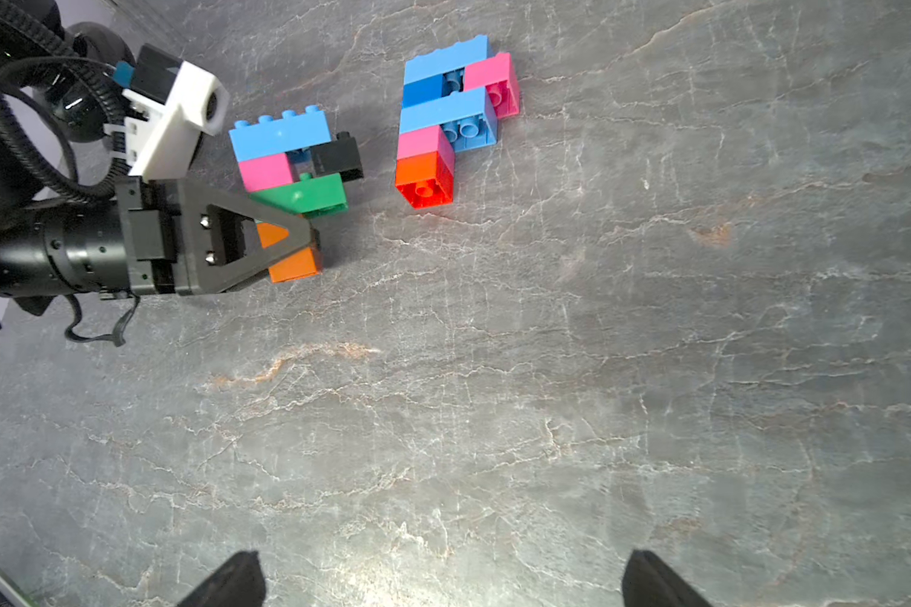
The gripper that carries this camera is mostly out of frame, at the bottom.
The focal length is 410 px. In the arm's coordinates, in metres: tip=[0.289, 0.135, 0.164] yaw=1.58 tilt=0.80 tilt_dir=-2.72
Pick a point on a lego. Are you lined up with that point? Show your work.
Lego: at (425, 184)
Where the gripper would land if it went straight down: (544, 510)
Error right in the picture ≈ -0.063 m
Error up in the picture ≈ 0.195 m
Picture right, in the arm's axes = (cos(yaw), sin(yaw)) = (cos(1.58), sin(1.58)) = (-0.009, 1.000)
Picture up, in the arm's axes = (-sin(yaw), cos(yaw)) = (-1.000, -0.009)
Move = error right * picture right + error up * picture up = -0.063 * (-0.009, 1.000) + 0.195 * (-1.000, -0.009) = (-0.194, -0.065) m
New position = tip + move = (0.289, 0.135) + (-0.194, -0.065) = (0.095, 0.070) m
Length of the move = sqrt((-0.194)^2 + (-0.065)^2) = 0.205 m
Lined up (within 0.02 m)? 0.205 >= 0.02, so no
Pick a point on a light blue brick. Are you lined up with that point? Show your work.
Light blue brick: at (442, 61)
Where the gripper would land if it went straight down: (544, 510)
Error right in the picture ≈ -0.047 m
Error up in the picture ≈ 0.275 m
Picture right, in the arm's axes = (cos(yaw), sin(yaw)) = (cos(1.58), sin(1.58)) = (-0.009, 1.000)
Picture up, in the arm's axes = (-sin(yaw), cos(yaw)) = (-1.000, -0.009)
Move = error right * picture right + error up * picture up = -0.047 * (-0.009, 1.000) + 0.275 * (-1.000, -0.009) = (-0.275, -0.049) m
New position = tip + move = (0.289, 0.135) + (-0.275, -0.049) = (0.014, 0.086) m
Length of the move = sqrt((-0.275)^2 + (-0.049)^2) = 0.279 m
Lined up (within 0.02 m)? 0.279 >= 0.02, so no
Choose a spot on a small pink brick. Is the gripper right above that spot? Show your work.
Small pink brick: at (490, 74)
Where the gripper would land if it went straight down: (544, 510)
Error right in the picture ≈ -0.014 m
Error up in the picture ≈ 0.252 m
Picture right, in the arm's axes = (cos(yaw), sin(yaw)) = (cos(1.58), sin(1.58)) = (-0.009, 1.000)
Picture up, in the arm's axes = (-sin(yaw), cos(yaw)) = (-1.000, -0.009)
Move = error right * picture right + error up * picture up = -0.014 * (-0.009, 1.000) + 0.252 * (-1.000, -0.009) = (-0.252, -0.016) m
New position = tip + move = (0.289, 0.135) + (-0.252, -0.016) = (0.037, 0.119) m
Length of the move = sqrt((-0.252)^2 + (-0.016)^2) = 0.253 m
Lined up (within 0.02 m)? 0.253 >= 0.02, so no
